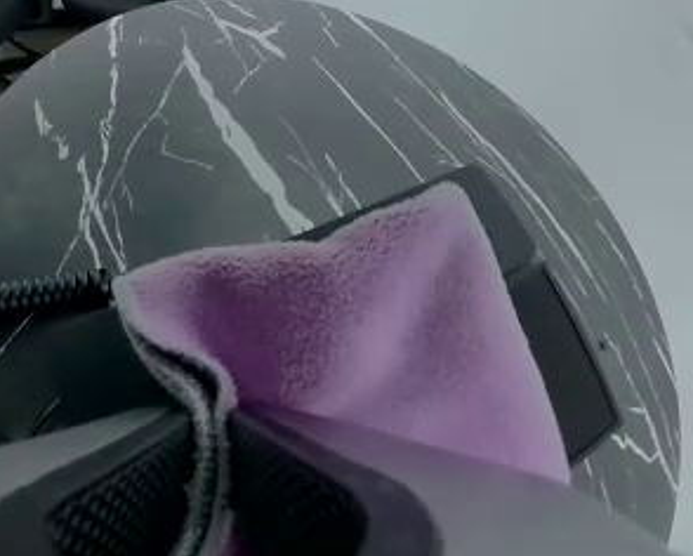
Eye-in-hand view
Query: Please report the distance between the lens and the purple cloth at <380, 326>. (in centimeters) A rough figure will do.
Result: about 12 centimeters
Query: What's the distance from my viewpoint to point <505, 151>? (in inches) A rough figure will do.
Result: about 17 inches
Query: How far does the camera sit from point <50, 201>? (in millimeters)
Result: about 145 millimeters
